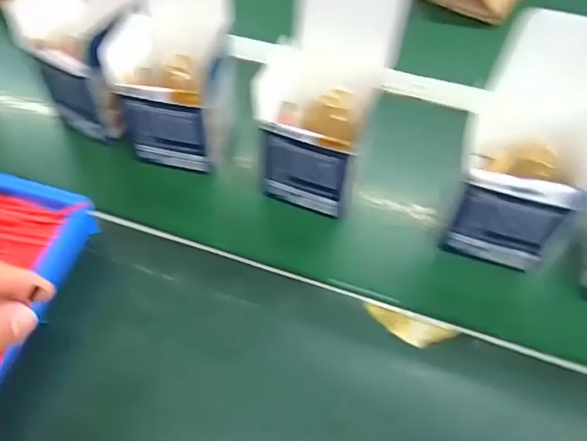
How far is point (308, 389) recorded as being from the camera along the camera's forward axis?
1.342 ft

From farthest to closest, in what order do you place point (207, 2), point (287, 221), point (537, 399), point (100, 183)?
point (100, 183)
point (287, 221)
point (207, 2)
point (537, 399)

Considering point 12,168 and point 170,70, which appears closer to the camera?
point 170,70

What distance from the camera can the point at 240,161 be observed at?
525 millimetres

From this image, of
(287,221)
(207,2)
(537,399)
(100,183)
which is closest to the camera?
(537,399)

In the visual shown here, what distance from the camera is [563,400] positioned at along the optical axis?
0.399 meters

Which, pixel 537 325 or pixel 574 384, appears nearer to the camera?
pixel 574 384

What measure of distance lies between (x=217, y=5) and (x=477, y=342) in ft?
1.132

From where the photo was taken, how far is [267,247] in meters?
0.527

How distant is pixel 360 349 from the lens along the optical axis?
0.412 meters

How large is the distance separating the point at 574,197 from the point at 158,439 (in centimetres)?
35.6

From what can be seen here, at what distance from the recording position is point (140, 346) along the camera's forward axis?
42.4 cm

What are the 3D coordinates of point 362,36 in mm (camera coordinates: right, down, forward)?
(52, -145, 418)

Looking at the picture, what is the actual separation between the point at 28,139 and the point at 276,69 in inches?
13.29

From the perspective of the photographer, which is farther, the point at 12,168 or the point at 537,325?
the point at 12,168

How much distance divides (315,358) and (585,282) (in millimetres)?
229

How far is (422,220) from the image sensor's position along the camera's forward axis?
1.626 ft

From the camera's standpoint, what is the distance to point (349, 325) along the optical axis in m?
0.421

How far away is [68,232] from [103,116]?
0.135 meters

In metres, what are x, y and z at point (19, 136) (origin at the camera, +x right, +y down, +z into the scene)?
(-0.329, -0.100, 0.599)

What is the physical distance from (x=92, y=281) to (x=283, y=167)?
0.193m

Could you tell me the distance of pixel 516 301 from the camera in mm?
470

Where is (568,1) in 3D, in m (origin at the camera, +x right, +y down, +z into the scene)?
(0.475, -0.382, 0.953)
